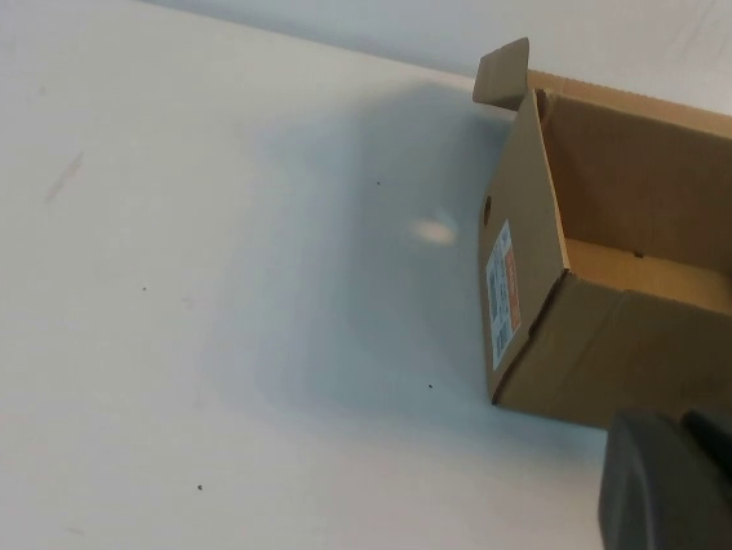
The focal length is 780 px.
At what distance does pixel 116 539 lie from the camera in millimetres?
407

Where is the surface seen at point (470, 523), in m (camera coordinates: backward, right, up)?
(-0.460, 0.062, -0.148)

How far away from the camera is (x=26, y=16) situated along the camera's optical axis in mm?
742

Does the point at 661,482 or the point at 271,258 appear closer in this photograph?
the point at 661,482

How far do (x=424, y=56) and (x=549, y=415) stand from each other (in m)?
0.47

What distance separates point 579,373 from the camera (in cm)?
48.1

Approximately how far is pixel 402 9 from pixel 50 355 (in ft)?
1.71

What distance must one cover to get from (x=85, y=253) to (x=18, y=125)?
0.15 meters

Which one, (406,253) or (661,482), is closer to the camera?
(661,482)

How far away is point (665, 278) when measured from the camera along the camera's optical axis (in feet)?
2.21

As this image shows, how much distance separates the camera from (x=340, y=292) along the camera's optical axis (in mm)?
574

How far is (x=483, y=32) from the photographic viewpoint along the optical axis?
83.5 cm

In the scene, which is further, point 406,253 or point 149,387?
point 406,253

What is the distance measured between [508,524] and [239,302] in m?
0.23

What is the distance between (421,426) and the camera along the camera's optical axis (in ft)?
1.65

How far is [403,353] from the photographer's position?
0.55 meters

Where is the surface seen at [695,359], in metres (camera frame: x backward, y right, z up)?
(-0.456, 0.192, -0.049)

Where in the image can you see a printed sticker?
(501, 296)
